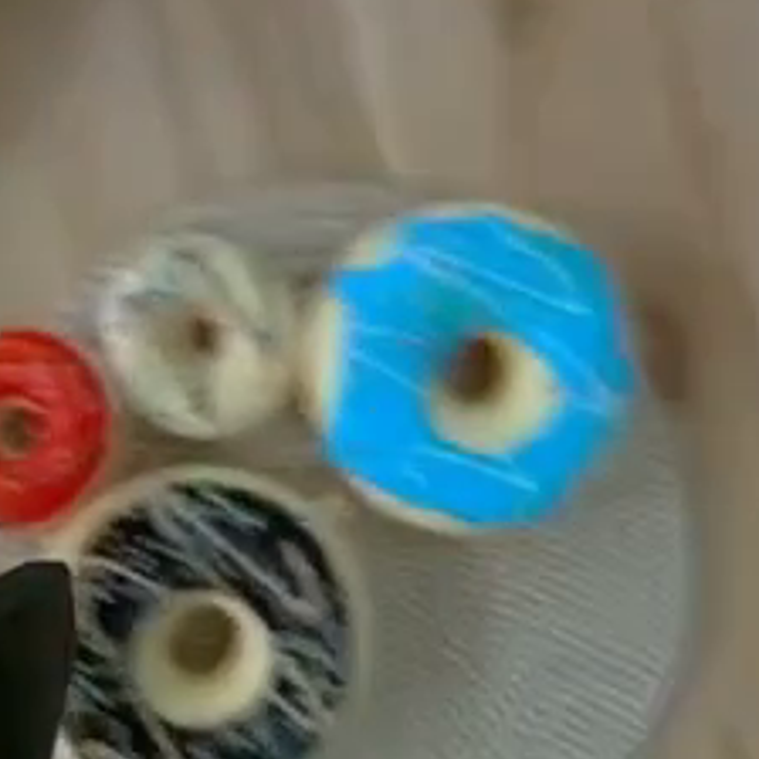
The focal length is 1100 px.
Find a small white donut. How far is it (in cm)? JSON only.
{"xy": [194, 337], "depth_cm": 26.1}
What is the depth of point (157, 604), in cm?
24.8
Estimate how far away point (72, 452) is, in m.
0.248
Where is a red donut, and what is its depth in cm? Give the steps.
Pixel: (15, 428)
Edges: (4, 524), (22, 328)
Size in the image = √((22 - 4)² + (524 - 328)²) = 197 px
Real size ≈ 4.5 cm
Distance from the camera = focal length · real size / size in the image = 1100 · 4.5 / 197 = 25.1 cm
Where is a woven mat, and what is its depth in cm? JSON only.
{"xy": [628, 706], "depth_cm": 30.2}
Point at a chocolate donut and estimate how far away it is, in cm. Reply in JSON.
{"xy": [194, 642], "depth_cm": 25.3}
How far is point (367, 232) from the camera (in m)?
0.293
